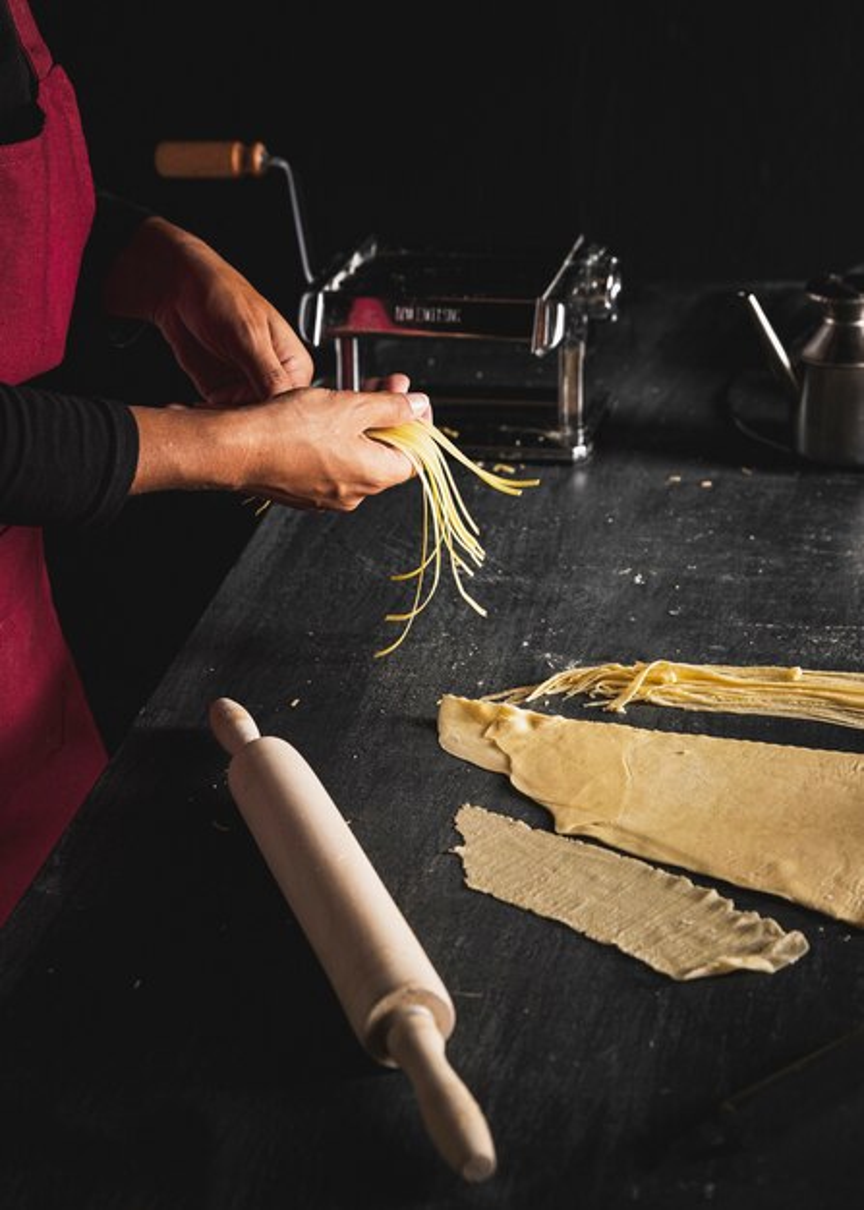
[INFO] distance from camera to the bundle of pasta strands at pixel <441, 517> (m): 1.7
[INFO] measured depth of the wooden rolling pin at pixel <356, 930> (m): 1.2
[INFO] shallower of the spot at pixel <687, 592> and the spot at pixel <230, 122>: spot at pixel <687, 592>
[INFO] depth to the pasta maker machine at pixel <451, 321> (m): 1.8
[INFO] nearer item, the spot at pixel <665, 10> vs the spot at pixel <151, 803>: spot at pixel <151, 803>
